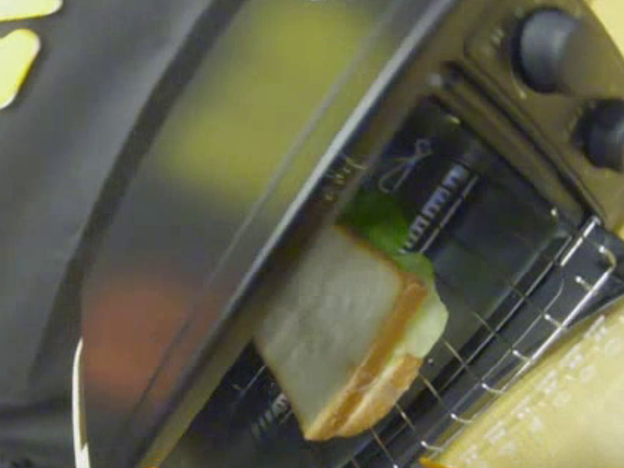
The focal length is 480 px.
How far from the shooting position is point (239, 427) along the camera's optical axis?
28.7 centimetres

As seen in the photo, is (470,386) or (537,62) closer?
(537,62)

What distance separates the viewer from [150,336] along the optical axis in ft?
0.61

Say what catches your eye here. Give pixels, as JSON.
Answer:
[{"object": "toaster oven", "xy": [365, 195]}, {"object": "sandwich", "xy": [348, 336]}]

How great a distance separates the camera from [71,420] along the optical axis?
631 millimetres

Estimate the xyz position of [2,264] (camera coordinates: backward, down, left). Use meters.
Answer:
(-0.526, 0.033, 0.406)

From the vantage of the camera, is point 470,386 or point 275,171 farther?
point 470,386

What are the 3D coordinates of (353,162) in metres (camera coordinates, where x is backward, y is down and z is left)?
(-0.135, -0.024, -0.012)

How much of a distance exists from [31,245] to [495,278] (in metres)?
0.54

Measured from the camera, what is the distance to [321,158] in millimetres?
136

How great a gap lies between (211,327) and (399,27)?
0.12 m

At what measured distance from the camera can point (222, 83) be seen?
0.824 feet

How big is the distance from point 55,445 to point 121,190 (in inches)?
20.01

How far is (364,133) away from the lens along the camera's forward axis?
0.13 m

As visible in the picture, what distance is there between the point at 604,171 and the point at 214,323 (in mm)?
181

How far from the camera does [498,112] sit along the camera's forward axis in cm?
15.1

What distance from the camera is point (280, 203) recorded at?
0.14 meters

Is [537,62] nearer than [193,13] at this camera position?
Yes
